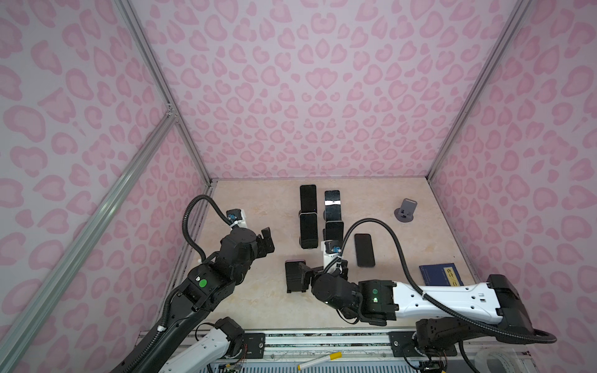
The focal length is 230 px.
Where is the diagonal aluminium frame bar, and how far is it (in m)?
(168, 118), 0.892 m
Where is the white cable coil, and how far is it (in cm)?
(510, 357), 68.9 cm
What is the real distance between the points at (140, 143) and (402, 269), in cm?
88.7
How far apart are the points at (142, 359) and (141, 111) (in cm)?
75.1
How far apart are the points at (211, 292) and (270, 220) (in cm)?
62.8
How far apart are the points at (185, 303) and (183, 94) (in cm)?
80.9
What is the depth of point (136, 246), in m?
0.763
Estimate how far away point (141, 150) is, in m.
0.768
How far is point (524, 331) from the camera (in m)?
0.395
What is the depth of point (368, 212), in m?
1.092
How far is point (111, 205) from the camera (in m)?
0.619
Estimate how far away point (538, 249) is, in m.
0.710
